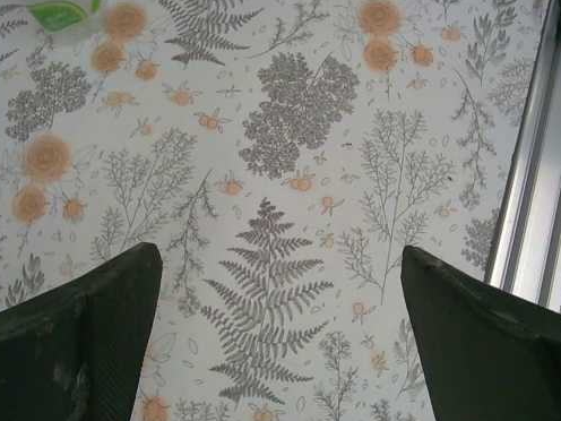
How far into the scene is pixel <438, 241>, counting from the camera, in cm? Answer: It's 36.5 cm away.
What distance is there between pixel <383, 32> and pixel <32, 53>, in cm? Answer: roughly 32.6 cm
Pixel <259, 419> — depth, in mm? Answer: Around 334 mm.
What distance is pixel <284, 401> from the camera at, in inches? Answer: Maybe 13.3 in.
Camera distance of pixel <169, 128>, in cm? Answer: Close to 38.4 cm.
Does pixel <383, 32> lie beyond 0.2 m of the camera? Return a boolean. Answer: true
